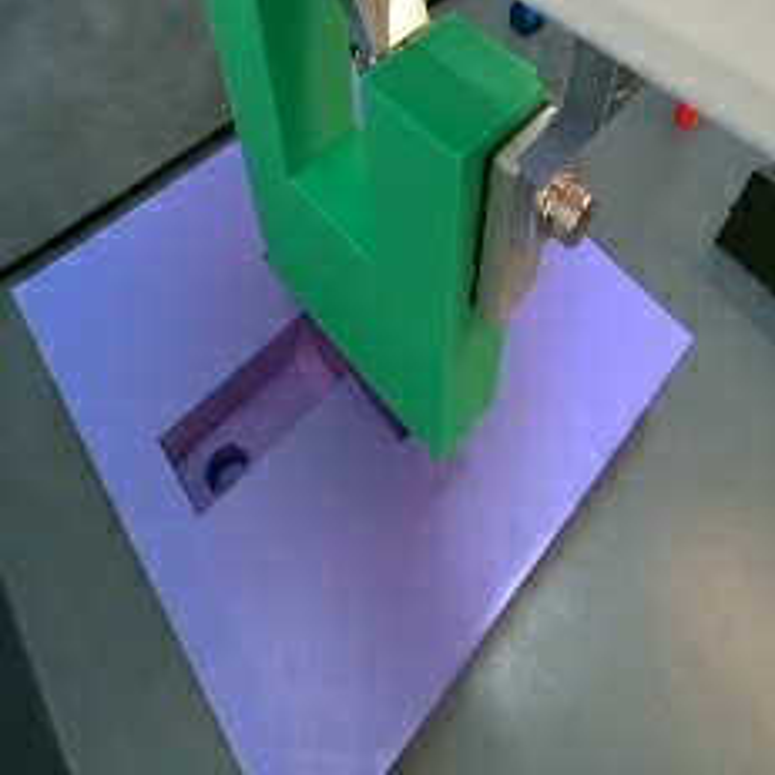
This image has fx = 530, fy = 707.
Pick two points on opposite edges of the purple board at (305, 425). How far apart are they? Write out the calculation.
True span: about 23.8 cm
Opposite edges: (68, 255), (517, 578)
Apparent span = sqrt((517 - 68)^2 + (578 - 255)^2) = 553 px
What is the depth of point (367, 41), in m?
0.13
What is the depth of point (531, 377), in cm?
23.8
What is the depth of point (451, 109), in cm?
11.3
